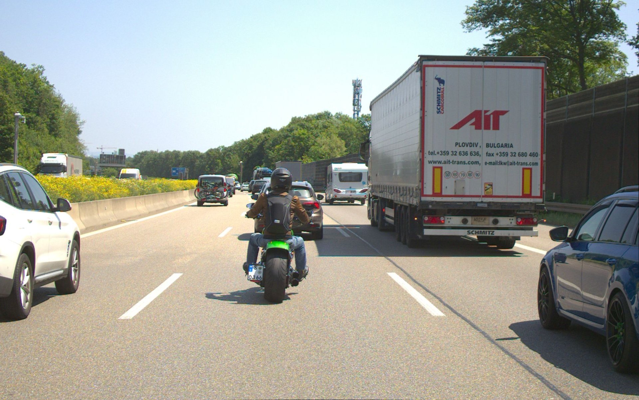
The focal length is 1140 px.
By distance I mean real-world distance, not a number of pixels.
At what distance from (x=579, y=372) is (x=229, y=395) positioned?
9.77ft

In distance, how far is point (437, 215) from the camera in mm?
24547

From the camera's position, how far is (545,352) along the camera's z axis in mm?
10227

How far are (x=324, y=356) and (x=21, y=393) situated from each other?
296 cm

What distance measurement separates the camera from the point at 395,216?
3307cm

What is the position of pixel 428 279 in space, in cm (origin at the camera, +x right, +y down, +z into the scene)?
(174, 129, 1790)

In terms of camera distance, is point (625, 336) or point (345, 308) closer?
point (625, 336)

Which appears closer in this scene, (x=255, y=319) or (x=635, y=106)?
(x=255, y=319)

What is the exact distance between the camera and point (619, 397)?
808 cm

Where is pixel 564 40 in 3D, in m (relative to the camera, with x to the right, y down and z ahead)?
(15.66, -9.78, 72.25)

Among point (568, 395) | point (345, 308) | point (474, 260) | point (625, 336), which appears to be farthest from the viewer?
point (474, 260)

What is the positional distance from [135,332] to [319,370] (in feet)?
8.99

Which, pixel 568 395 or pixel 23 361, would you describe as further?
pixel 23 361

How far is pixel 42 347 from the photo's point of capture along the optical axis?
10.4 metres

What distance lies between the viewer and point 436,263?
72.0 feet

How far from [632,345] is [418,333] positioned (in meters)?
3.08

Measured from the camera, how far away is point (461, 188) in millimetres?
22609

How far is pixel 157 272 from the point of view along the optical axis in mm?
18766

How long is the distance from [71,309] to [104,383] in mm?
4933

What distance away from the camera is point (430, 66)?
74.4 feet

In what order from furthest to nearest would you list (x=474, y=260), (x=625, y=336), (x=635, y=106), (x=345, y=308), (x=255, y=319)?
(x=635, y=106)
(x=474, y=260)
(x=345, y=308)
(x=255, y=319)
(x=625, y=336)

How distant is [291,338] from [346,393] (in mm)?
2832

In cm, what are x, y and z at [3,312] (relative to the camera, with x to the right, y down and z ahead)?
(-305, 112, 1109)
